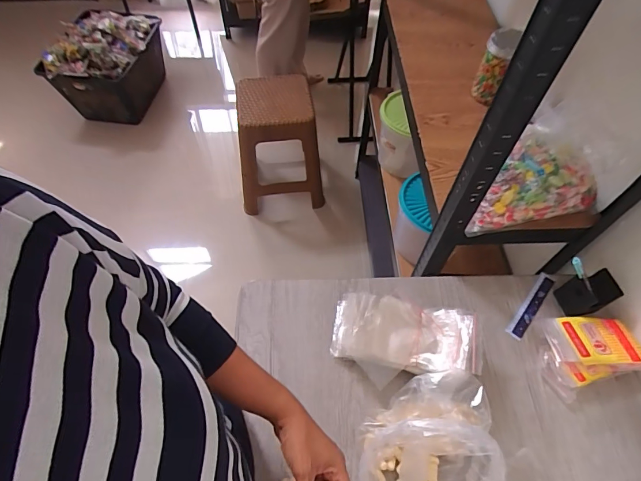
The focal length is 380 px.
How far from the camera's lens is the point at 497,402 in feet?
2.051

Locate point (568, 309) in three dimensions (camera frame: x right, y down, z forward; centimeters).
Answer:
(43.6, 12.2, 67.6)

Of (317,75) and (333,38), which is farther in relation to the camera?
(333,38)

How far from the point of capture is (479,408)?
21.04 inches

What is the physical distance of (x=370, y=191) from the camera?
175.9cm

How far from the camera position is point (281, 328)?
2.230 ft

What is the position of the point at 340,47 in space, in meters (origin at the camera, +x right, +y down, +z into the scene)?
(0.108, -1.048, 2.092)

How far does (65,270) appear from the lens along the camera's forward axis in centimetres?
23.3

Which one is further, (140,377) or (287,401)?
(287,401)

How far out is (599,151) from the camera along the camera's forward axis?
23.44 inches

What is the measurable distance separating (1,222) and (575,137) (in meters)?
0.726

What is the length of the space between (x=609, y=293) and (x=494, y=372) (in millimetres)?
245

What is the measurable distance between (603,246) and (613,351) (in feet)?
0.632

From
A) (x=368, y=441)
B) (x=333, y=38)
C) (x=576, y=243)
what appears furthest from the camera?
(x=333, y=38)

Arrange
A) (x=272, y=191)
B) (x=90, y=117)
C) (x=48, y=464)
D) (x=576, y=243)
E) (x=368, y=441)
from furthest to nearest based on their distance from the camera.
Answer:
(x=90, y=117) → (x=272, y=191) → (x=576, y=243) → (x=368, y=441) → (x=48, y=464)

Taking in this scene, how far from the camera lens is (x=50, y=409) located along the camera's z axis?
0.638 feet

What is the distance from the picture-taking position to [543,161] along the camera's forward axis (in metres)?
0.632

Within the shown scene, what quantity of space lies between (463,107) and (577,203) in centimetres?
34.4

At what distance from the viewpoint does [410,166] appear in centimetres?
123.1

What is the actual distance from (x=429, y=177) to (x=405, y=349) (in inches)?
13.88

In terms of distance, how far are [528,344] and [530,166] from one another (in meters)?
0.306

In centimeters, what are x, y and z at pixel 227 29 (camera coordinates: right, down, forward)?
(-50.9, -115.9, 211.8)
